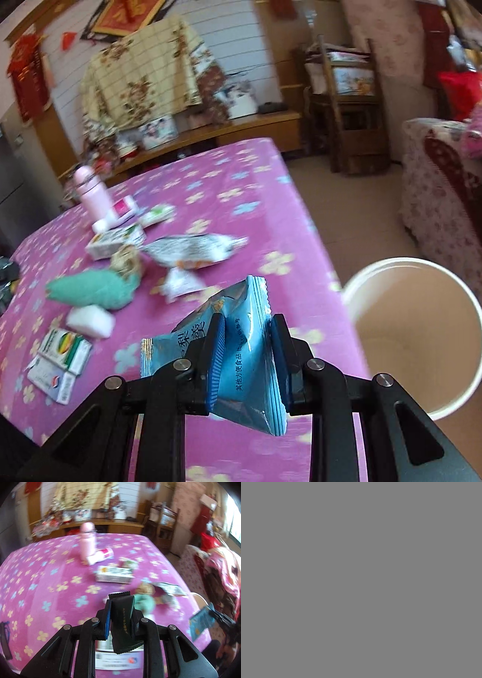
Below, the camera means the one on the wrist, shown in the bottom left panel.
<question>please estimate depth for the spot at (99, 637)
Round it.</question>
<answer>About 0.06 m.</answer>
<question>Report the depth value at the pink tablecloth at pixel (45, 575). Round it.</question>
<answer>About 0.30 m.</answer>
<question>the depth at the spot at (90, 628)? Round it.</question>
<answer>About 0.06 m.</answer>
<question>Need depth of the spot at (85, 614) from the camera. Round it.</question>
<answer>About 0.23 m.</answer>
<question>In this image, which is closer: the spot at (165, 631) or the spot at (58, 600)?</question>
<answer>The spot at (165, 631).</answer>
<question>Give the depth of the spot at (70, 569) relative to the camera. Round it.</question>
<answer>About 0.35 m.</answer>
